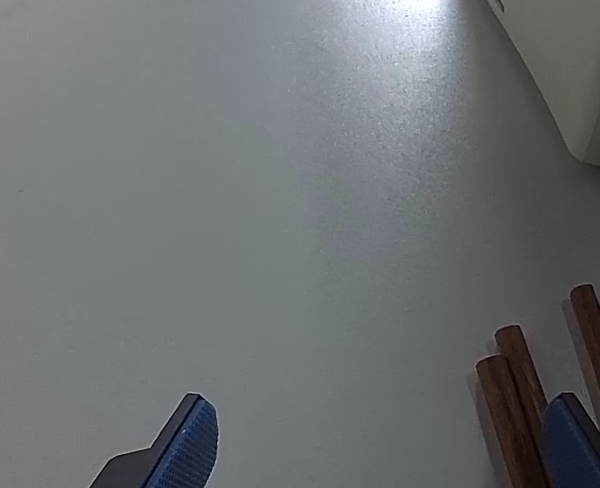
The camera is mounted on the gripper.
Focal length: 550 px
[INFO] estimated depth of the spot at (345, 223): 17 centimeters
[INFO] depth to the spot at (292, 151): 19 centimeters
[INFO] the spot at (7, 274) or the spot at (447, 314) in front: the spot at (447, 314)
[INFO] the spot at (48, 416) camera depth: 14 centimeters
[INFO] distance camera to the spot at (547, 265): 15 centimeters
